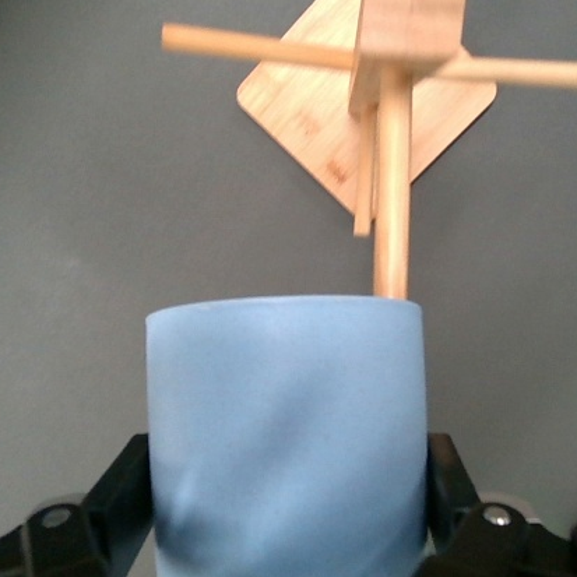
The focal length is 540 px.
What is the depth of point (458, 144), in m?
0.47
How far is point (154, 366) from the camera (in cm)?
13.1
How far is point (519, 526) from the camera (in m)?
0.11
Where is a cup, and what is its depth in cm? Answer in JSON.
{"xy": [289, 421], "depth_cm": 11.6}
